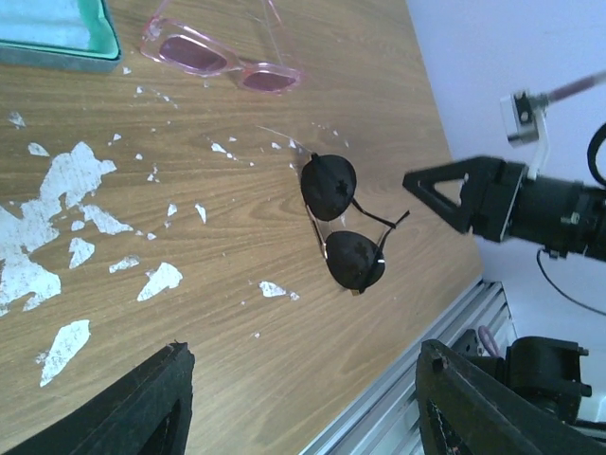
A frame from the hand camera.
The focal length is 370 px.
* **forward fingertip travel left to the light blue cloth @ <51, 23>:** 185 millimeters
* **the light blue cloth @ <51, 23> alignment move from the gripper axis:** left by 153 millimeters, up by 90 millimeters
